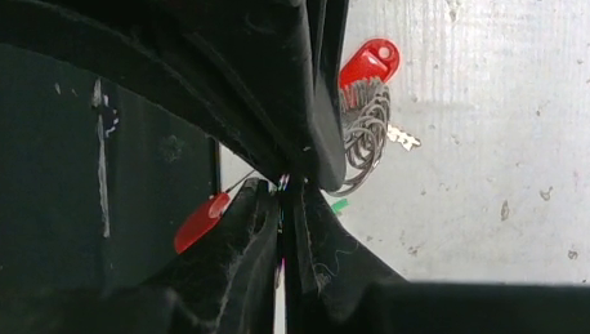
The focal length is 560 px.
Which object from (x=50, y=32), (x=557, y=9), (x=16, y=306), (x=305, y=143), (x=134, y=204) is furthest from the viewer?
(x=134, y=204)

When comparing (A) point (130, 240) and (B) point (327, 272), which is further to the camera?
(A) point (130, 240)

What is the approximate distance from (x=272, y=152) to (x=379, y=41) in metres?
0.181

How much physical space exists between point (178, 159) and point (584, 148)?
8.72 inches

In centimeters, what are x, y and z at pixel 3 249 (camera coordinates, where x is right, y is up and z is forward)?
(-17.2, -4.8, 33.2)

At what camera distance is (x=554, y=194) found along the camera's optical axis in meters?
0.306

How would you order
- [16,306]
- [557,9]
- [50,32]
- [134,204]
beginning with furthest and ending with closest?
[134,204] > [557,9] > [50,32] > [16,306]

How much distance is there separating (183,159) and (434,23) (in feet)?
0.512

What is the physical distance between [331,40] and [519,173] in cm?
20.2

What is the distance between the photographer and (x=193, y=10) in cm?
7.7

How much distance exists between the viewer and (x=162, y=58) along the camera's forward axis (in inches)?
3.65

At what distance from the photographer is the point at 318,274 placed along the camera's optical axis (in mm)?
83

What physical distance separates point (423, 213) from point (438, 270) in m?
0.034

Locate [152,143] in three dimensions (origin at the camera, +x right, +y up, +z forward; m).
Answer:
(-0.080, 0.013, 0.314)

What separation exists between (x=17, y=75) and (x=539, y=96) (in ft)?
0.947

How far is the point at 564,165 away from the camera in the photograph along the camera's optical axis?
303 millimetres

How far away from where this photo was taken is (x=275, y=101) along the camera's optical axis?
106 mm

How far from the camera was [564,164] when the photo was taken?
303 mm

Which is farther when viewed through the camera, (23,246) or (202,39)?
(23,246)

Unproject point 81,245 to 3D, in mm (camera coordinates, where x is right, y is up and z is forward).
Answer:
(-124, -45, 328)

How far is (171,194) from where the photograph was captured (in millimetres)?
319

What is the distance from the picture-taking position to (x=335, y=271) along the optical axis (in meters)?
0.085

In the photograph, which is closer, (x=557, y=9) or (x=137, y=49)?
(x=137, y=49)
